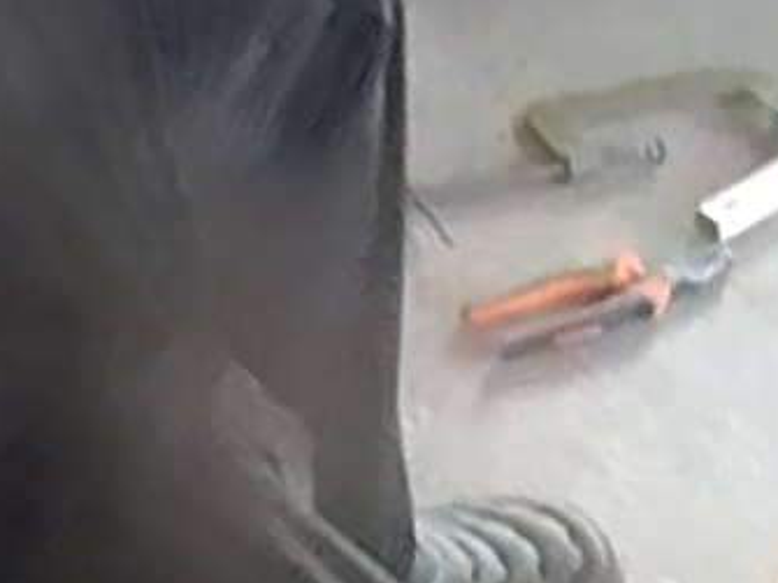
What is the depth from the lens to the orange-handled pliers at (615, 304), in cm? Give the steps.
Edge pixels: (505, 359), (730, 251)
Actual size parallel to the image plane ≈ 16.2 cm
Size in the image = sqrt((730 - 505)^2 + (359 - 251)^2) = 250 px
Focal length ≈ 1610 px
Depth = focal length * actual size / size in the image = 1610 * 16.2 / 250 = 104.3 cm
